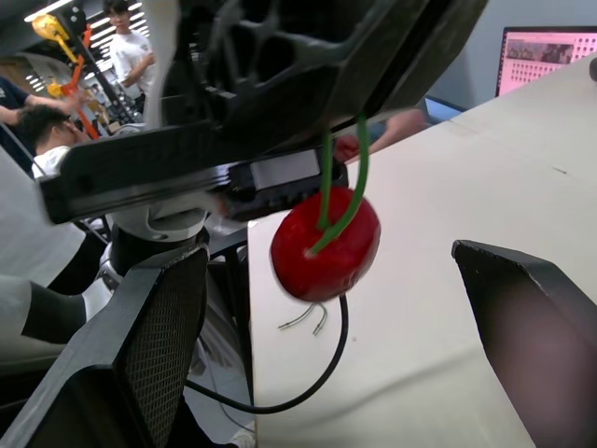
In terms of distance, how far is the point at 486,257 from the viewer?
0.283 feet

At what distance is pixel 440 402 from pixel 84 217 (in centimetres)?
26.6

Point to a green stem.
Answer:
[361, 177]

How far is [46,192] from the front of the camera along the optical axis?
84 mm

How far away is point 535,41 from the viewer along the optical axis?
828 mm

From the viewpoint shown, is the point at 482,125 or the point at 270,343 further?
the point at 482,125

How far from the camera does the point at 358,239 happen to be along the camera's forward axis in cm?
8.8

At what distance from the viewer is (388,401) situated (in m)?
0.28

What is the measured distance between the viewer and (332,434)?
277 millimetres

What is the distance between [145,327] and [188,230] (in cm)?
19.1

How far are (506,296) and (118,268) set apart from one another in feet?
0.82

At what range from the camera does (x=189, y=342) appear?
8.5 centimetres

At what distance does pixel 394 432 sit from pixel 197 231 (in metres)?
0.20

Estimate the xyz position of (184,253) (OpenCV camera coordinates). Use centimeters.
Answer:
(-2.7, 0.6, 8.5)

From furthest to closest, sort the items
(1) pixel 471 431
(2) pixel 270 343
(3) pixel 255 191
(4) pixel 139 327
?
(2) pixel 270 343, (1) pixel 471 431, (3) pixel 255 191, (4) pixel 139 327

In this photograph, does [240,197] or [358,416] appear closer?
[240,197]

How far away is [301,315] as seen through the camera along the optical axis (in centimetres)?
39.4

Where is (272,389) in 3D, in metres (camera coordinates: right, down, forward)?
(-0.024, 0.149, 0.331)
